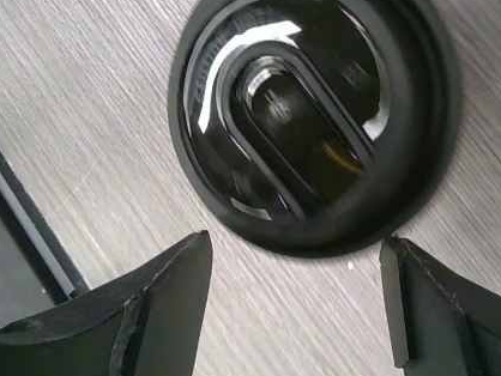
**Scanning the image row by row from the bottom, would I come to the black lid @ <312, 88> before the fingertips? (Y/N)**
N.

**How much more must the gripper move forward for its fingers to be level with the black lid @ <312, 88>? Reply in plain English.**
The axial distance from the jaws to the black lid @ <312, 88> is 17 millimetres.

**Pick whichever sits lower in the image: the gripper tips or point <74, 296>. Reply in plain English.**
Point <74, 296> is lower in the image.

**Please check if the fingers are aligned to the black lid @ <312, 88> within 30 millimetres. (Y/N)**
N

